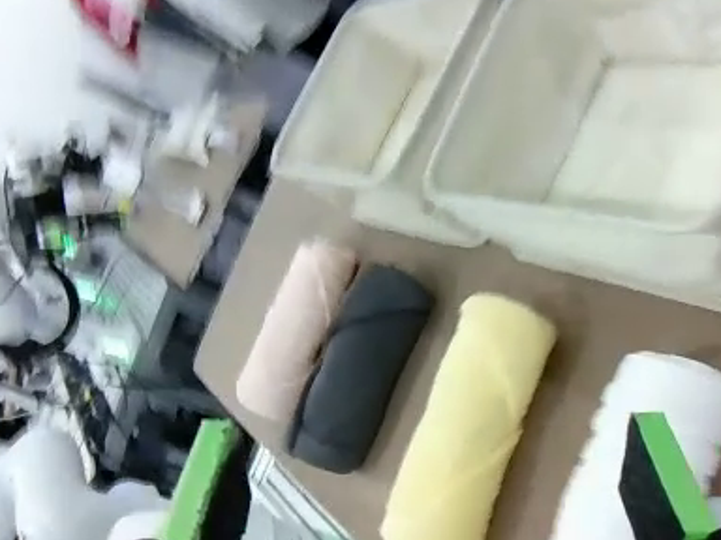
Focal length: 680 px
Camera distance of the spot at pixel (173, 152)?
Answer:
about 2362 mm
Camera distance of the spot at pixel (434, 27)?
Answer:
about 719 mm
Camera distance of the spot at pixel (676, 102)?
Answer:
about 526 mm
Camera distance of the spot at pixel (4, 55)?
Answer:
about 3506 mm
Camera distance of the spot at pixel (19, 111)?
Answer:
about 3602 mm
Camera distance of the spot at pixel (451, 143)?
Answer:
about 553 mm
